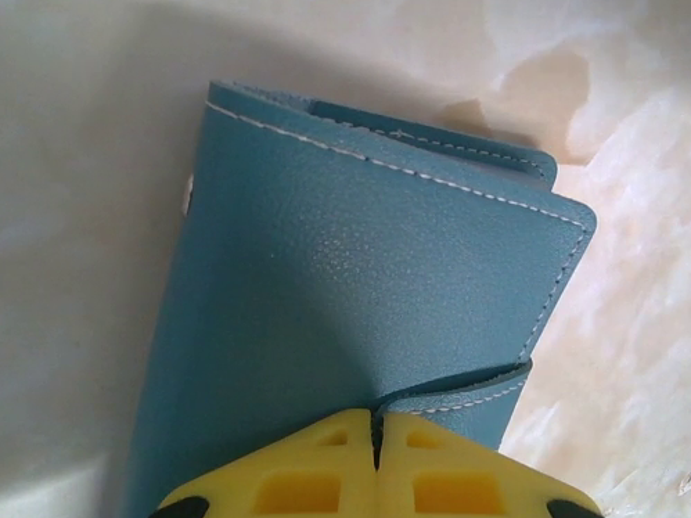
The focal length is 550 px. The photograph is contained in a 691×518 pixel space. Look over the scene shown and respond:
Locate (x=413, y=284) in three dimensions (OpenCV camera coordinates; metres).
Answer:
(0.011, 0.004, 0.087)

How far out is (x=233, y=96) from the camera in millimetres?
67

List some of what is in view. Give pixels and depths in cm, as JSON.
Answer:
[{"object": "teal card holder", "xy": [355, 279], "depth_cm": 8.1}]

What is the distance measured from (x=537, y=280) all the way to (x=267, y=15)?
6.5 centimetres

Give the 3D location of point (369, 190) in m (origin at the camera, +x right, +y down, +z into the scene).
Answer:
(0.003, -0.010, 0.076)

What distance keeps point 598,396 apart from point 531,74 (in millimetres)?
109

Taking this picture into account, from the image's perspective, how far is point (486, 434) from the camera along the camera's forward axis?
10.9cm

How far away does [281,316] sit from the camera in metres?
0.079

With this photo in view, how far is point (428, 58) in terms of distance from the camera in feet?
0.306

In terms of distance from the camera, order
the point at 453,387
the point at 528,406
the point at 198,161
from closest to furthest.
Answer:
1. the point at 198,161
2. the point at 453,387
3. the point at 528,406

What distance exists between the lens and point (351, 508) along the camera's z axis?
63 mm

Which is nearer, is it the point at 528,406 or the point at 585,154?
the point at 585,154

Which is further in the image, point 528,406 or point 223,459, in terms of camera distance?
point 528,406

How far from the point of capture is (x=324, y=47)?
3.30 inches

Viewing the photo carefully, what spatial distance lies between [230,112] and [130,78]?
0.016m

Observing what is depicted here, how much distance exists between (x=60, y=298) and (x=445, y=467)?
5.8 centimetres

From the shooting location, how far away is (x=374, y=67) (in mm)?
89

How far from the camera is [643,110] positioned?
0.126 metres
